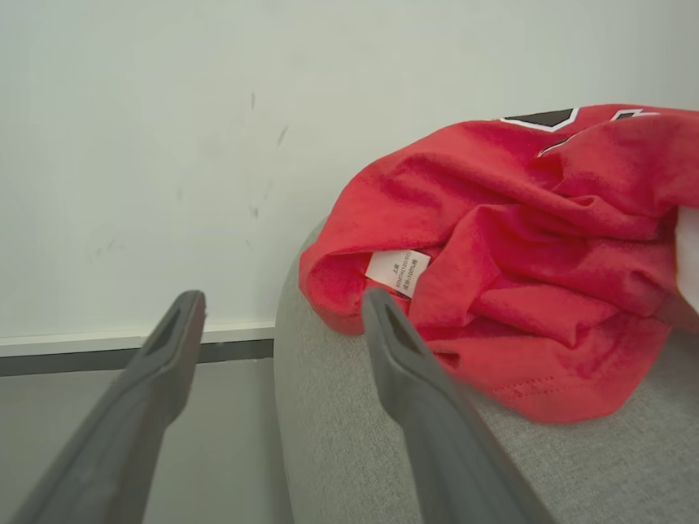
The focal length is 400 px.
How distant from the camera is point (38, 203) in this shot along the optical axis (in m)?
0.40

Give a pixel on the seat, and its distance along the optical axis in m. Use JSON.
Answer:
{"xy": [591, 472], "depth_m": 0.143}

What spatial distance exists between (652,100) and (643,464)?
1.735 feet

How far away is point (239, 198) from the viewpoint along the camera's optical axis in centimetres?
45.9

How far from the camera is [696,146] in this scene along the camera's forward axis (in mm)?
165

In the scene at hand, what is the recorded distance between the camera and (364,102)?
442 mm

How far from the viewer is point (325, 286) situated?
0.22 m

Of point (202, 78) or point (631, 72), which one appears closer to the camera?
point (202, 78)

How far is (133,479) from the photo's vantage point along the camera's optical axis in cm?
6.0

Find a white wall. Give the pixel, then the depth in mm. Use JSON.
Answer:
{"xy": [20, 129], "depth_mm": 365}

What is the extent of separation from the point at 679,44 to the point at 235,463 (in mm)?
705

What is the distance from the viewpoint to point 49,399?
474mm

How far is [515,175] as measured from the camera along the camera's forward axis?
21.4cm

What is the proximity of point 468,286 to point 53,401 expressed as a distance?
22.10 inches

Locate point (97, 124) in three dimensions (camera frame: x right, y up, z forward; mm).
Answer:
(-255, 141, 382)

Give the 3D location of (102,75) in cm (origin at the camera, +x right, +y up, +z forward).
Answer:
(-23.5, 18.1, 36.4)

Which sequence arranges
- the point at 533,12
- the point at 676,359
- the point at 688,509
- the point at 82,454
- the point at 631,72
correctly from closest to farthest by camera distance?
the point at 82,454
the point at 688,509
the point at 676,359
the point at 533,12
the point at 631,72

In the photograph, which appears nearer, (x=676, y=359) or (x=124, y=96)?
(x=676, y=359)

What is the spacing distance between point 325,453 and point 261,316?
13.83 inches
